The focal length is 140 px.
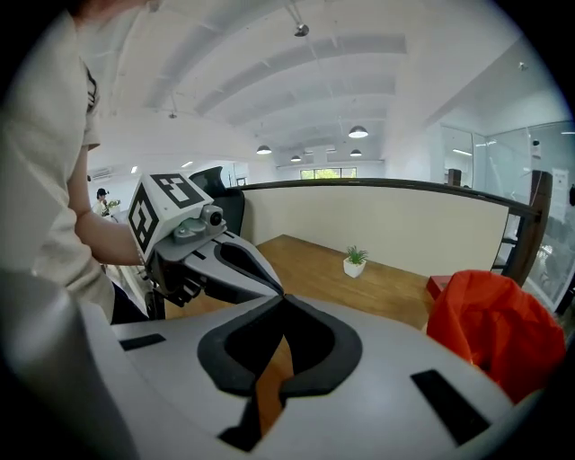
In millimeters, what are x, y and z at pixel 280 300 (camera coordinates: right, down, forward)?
(-4, 58, 101)

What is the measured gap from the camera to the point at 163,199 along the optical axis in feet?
0.315

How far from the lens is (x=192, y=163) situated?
3.815 metres

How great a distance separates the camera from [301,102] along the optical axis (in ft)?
10.120

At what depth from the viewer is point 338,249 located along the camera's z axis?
0.614 m

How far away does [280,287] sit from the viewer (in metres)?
0.139

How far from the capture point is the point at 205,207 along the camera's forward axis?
0.143 m

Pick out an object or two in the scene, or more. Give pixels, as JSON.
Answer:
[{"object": "orange bag", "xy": [490, 332]}]

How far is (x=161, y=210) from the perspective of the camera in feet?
0.290

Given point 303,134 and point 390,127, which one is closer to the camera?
point 390,127

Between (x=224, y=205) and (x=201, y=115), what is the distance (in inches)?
188.47

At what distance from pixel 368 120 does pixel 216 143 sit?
5136mm

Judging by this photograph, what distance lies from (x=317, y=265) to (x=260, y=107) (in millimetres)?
4807

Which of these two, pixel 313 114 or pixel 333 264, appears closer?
pixel 333 264

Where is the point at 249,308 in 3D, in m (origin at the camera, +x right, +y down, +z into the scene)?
(-0.025, 0.055, 0.082)

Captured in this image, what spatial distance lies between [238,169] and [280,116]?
8.807 feet

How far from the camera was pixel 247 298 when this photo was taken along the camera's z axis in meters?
0.118

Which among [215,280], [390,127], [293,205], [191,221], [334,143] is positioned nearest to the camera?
[215,280]
